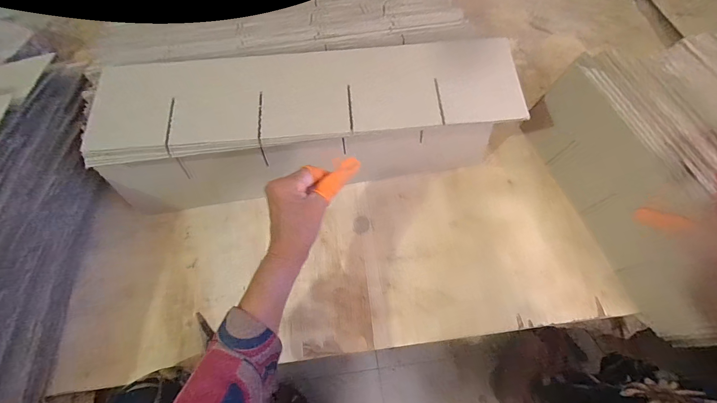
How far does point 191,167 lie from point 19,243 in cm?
21.9

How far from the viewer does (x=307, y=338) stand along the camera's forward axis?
43.9 centimetres

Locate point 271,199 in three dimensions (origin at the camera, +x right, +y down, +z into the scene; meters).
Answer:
(-0.092, -0.003, 0.339)

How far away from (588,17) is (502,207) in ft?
1.533

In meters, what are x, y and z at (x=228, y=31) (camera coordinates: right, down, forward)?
(-0.202, -0.264, 0.498)

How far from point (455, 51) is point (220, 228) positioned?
430mm

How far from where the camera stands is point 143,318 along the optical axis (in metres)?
0.454

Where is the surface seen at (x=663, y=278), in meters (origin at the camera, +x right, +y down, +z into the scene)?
(0.379, 0.096, 0.399)

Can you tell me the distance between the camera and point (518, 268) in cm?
47.0

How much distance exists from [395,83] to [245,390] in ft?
1.250

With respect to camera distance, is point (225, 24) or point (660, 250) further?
point (225, 24)

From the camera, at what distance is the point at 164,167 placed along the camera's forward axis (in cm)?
44.6

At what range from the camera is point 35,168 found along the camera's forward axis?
1.378 feet

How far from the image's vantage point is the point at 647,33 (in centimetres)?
61.6

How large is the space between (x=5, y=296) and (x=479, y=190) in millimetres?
637

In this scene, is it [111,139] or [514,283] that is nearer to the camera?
[111,139]

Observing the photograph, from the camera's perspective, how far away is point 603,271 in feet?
1.494

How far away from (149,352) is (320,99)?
408mm

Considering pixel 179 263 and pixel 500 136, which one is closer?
pixel 179 263

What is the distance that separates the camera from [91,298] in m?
0.478

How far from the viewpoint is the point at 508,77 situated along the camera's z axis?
1.385ft
